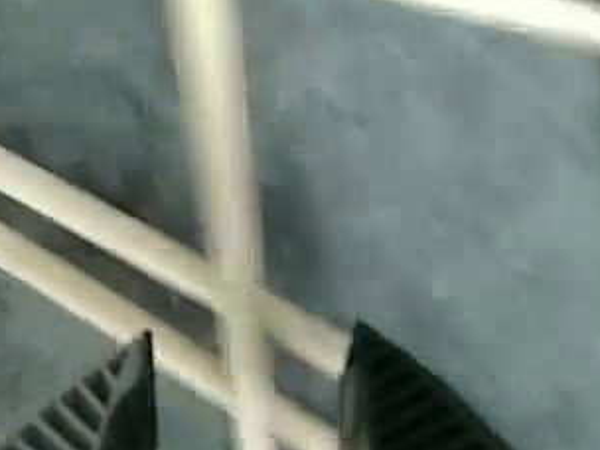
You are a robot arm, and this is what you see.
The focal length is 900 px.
Query: How far away does the spot at (291, 297) sit from the point where this was shot in inches? Tell me briefly.
Result: It's 5.1 in away.
Query: How far is the spot at (312, 429) from the spot at (579, 70) in inches? Tell me briefly.
Result: approx 2.5 in
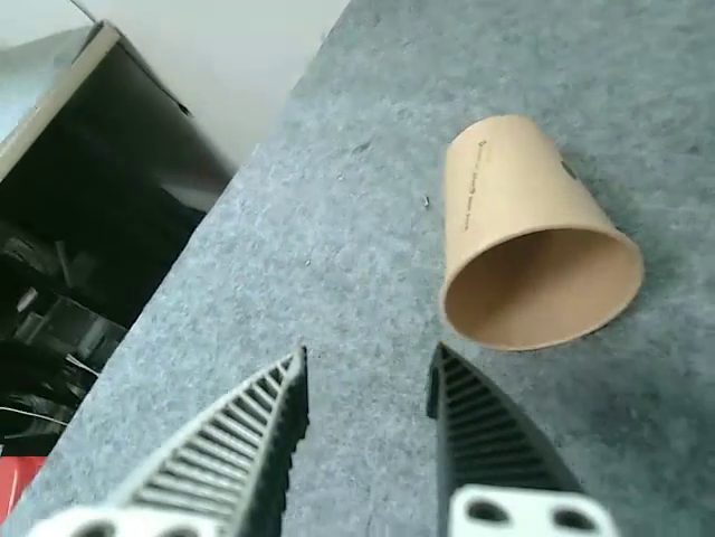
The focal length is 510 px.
Query: How far away does the spot at (631, 402) sit from the point where this was shot in inches? Tell me briefly.
Result: It's 7.5 in away.
Query: How far is the spot at (378, 252) from the spot at (236, 450) in inches? Tell me briefly.
Result: approx 7.2 in
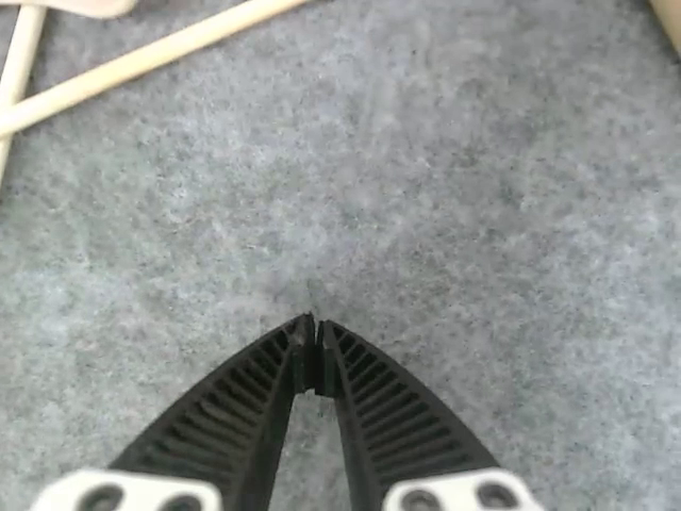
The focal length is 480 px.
Query: How far away does the spot at (85, 182) sit from the point where this was shot in inches? Tell me briefly.
Result: It's 5.2 in away.
Query: How far is the spot at (85, 182) from the spot at (448, 335) in inches? Tell me briefly.
Result: approx 4.2 in
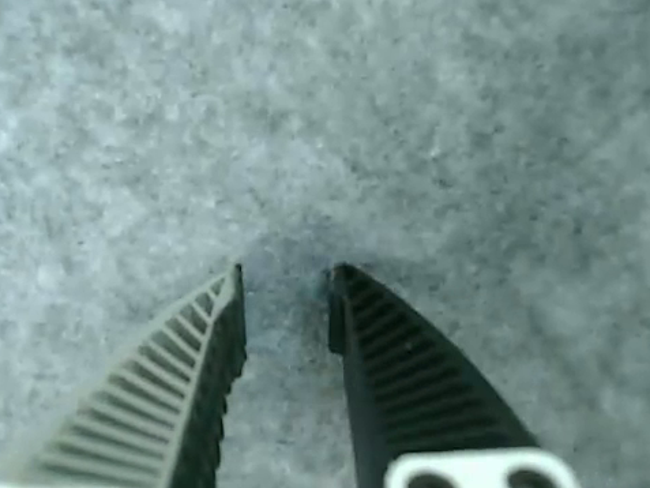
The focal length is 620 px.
Query: How far away does the spot at (630, 316) sit from the point where this was shot in inches? Tell me briefly.
Result: It's 5.6 in away.
Query: How far is the spot at (160, 420) from the spot at (19, 370) in inches? Tell me briefly.
Result: approx 2.7 in
